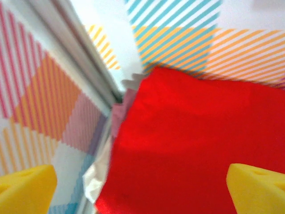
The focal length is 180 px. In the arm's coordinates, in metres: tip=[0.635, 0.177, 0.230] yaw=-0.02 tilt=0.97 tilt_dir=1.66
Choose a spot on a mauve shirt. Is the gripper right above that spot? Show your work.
Mauve shirt: pixel (126, 105)
Where the gripper would land: (158, 189)
Gap right in the picture ≈ -0.040 m
Gap up in the picture ≈ 0.112 m
Picture right, in the arm's axes = (cos(yaw), sin(yaw)) = (cos(-0.02), sin(-0.02)) = (1.000, -0.020)
Picture up, in the arm's axes = (-sin(yaw), cos(yaw)) = (0.020, 1.000)
Move = gap right × picture right + gap up × picture up = -0.040 × (1.000, -0.020) + 0.112 × (0.020, 1.000) = (-0.038, 0.113) m
New position = tip + move = (0.635, 0.177) + (-0.038, 0.113) = (0.597, 0.290) m
Distance to move = √((-0.038)² + 0.113²) = 0.119 m
Lined up (within 0.02 m)? 0.119 ≥ 0.02, so no
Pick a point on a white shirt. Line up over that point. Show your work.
White shirt: pixel (95, 180)
Where the gripper would land: (158, 189)
Gap right in the picture ≈ -0.095 m
Gap up in the picture ≈ 0.016 m
Picture right, in the arm's axes = (cos(yaw), sin(yaw)) = (cos(-0.02), sin(-0.02)) = (1.000, -0.020)
Picture up, in the arm's axes = (-sin(yaw), cos(yaw)) = (0.020, 1.000)
Move = gap right × picture right + gap up × picture up = -0.095 × (1.000, -0.020) + 0.016 × (0.020, 1.000) = (-0.095, 0.018) m
New position = tip + move = (0.635, 0.177) + (-0.095, 0.018) = (0.540, 0.195) m
Distance to move = √((-0.095)² + 0.018²) = 0.097 m
Lined up before the move (within 0.02 m)? 0.097 ≥ 0.02, so no
